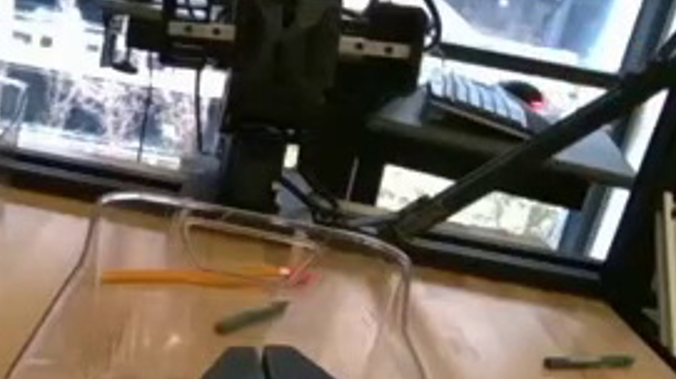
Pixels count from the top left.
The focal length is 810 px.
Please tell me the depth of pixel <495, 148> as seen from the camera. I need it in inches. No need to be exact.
Estimated at 45 in.
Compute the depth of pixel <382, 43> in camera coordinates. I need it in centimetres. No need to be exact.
Around 62 cm.
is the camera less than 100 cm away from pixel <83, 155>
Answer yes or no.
Yes.
